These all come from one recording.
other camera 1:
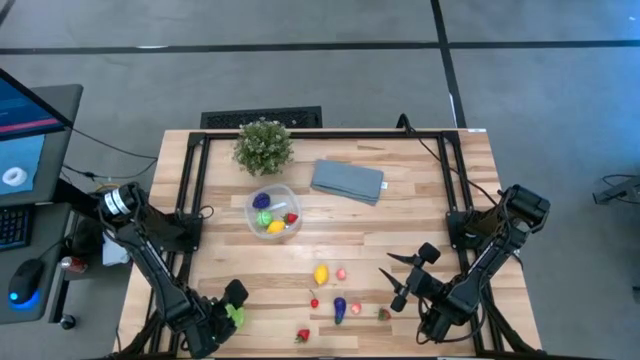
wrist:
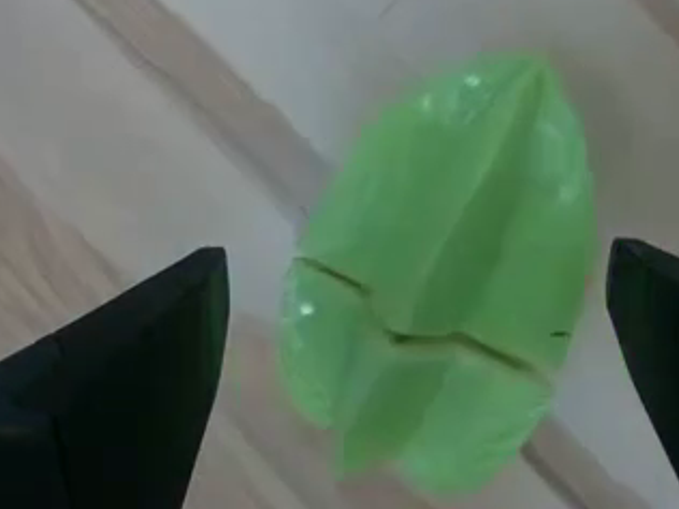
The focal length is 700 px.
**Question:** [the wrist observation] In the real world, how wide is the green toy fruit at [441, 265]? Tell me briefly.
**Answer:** Best guess: 0.048 m.

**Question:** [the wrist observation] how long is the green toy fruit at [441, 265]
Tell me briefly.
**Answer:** Roughly 0.071 m.

